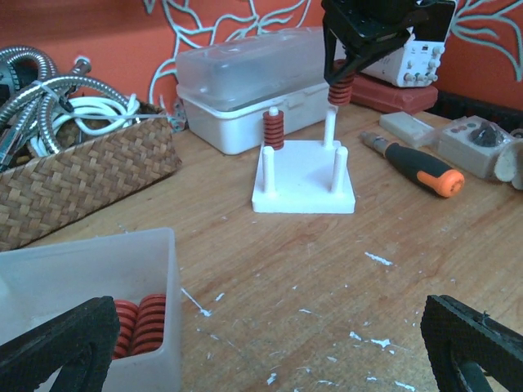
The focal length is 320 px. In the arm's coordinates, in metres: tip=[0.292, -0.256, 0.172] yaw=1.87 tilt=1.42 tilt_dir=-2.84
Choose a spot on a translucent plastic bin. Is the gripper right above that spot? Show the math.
Translucent plastic bin: at (46, 281)
Where the gripper would land: below the picture
Error right in the picture: about -0.186 m
Error up in the picture: about 0.114 m
Picture right, in the arm's axes = (cos(yaw), sin(yaw)) = (cos(1.87), sin(1.87)) = (-0.295, 0.956)
Picture up, in the arm's axes = (-sin(yaw), cos(yaw)) = (-0.956, -0.295)
Move = error right * picture right + error up * picture up = -0.186 * (-0.295, 0.956) + 0.114 * (-0.956, -0.295) = (-0.054, -0.211) m
Goal = tip + move = (0.292, -0.256) + (-0.054, -0.211) = (0.238, -0.467) m
Length of the move = sqrt((-0.054)^2 + (-0.211)^2) = 0.218 m
Lined up (within 0.02 m)? 0.218 >= 0.02, so no
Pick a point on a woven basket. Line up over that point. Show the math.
Woven basket: at (50, 192)
Where the gripper would land: below the picture
Error right in the picture: about -0.235 m
Error up in the picture: about 0.219 m
Picture right, in the arm's axes = (cos(yaw), sin(yaw)) = (cos(1.87), sin(1.87)) = (-0.295, 0.956)
Picture up, in the arm's axes = (-sin(yaw), cos(yaw)) = (-0.956, -0.295)
Move = error right * picture right + error up * picture up = -0.235 * (-0.295, 0.956) + 0.219 * (-0.956, -0.295) = (-0.140, -0.289) m
Goal = tip + move = (0.292, -0.256) + (-0.140, -0.289) = (0.152, -0.545) m
Length of the move = sqrt((-0.140)^2 + (-0.289)^2) = 0.321 m
Lined up already (within 0.02 m)? 0.321 >= 0.02, so no
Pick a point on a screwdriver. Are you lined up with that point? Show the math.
Screwdriver: at (422, 167)
Where the gripper would land: below the picture
Error right in the picture: about 0.186 m
Error up in the picture: about 0.289 m
Picture right, in the arm's axes = (cos(yaw), sin(yaw)) = (cos(1.87), sin(1.87)) = (-0.295, 0.956)
Picture up, in the arm's axes = (-sin(yaw), cos(yaw)) = (-0.956, -0.295)
Move = error right * picture right + error up * picture up = 0.186 * (-0.295, 0.956) + 0.289 * (-0.956, -0.295) = (-0.331, 0.093) m
Goal = tip + move = (0.292, -0.256) + (-0.331, 0.093) = (-0.039, -0.163) m
Length of the move = sqrt((-0.331)^2 + 0.093^2) = 0.344 m
Lined up (within 0.02 m)? 0.344 >= 0.02, so no
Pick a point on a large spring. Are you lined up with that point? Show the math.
Large spring: at (273, 118)
Where the gripper would land: below the picture
Error right in the picture: about 0.003 m
Error up in the picture: about 0.370 m
Picture right, in the arm's axes = (cos(yaw), sin(yaw)) = (cos(1.87), sin(1.87)) = (-0.295, 0.956)
Picture up, in the arm's axes = (-sin(yaw), cos(yaw)) = (-0.956, -0.295)
Move = error right * picture right + error up * picture up = 0.003 * (-0.295, 0.956) + 0.370 * (-0.956, -0.295) = (-0.355, -0.106) m
Goal = tip + move = (0.292, -0.256) + (-0.355, -0.106) = (-0.063, -0.362) m
Length of the move = sqrt((-0.355)^2 + (-0.106)^2) = 0.370 m
Lined up (within 0.02 m)? 0.370 >= 0.02, so no
